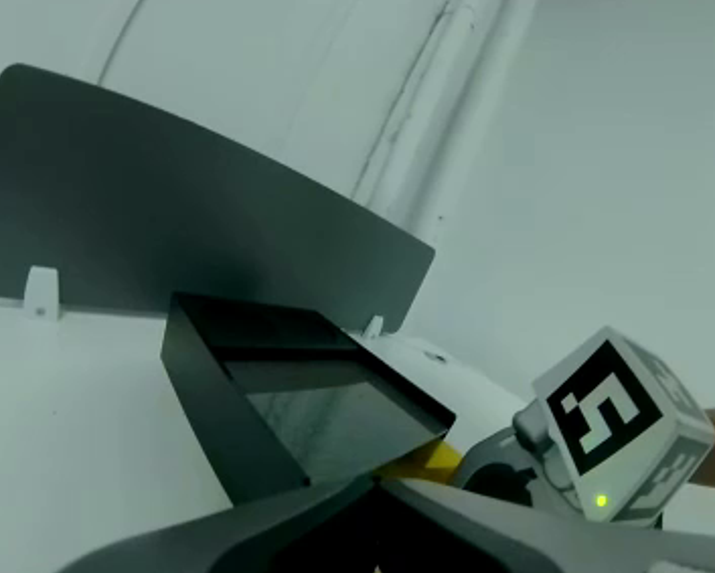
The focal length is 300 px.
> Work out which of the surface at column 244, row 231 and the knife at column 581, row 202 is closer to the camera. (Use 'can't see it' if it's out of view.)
can't see it
> So how far away from us is the box at column 314, row 405 in this picture? Give it in cm. (Use 'can't see it' if it's out of view.)
approx. 23.4 centimeters
